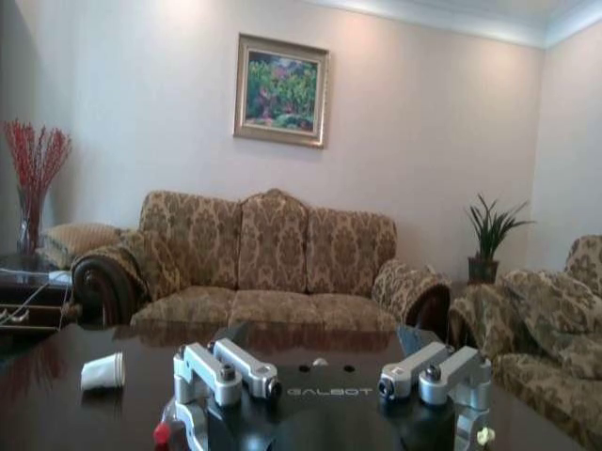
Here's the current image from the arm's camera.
Judging from the image, how far is the cup at (102,371) from the point at (388,136)?
Around 2.65 m.
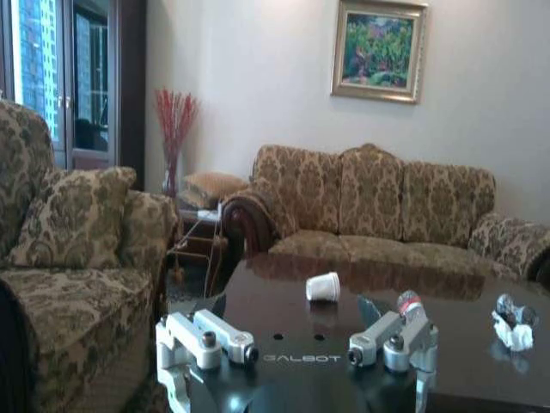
Judging from the image, how far is the white paper cup at (324,286) from the point at (359,253)?
Around 1.00 m.
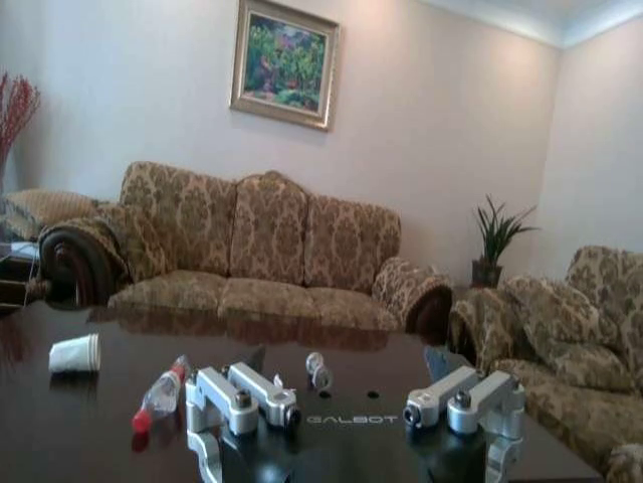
Judging from the image, how far is the cup at (75,352) from the point at (462,114)?
Around 3.14 m.
